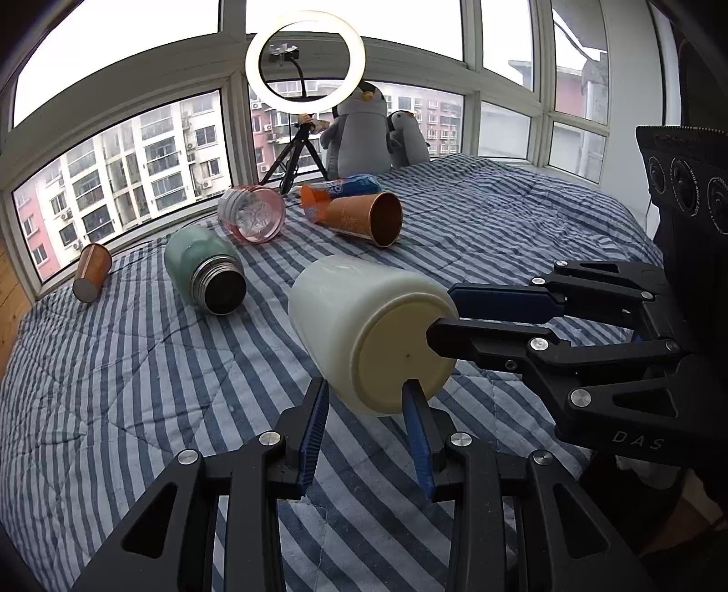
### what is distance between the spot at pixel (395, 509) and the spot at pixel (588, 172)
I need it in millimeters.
roughly 1946 millimeters

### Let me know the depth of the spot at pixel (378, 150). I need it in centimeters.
65.1 centimeters or so.

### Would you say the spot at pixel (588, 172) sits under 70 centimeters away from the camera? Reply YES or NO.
NO.

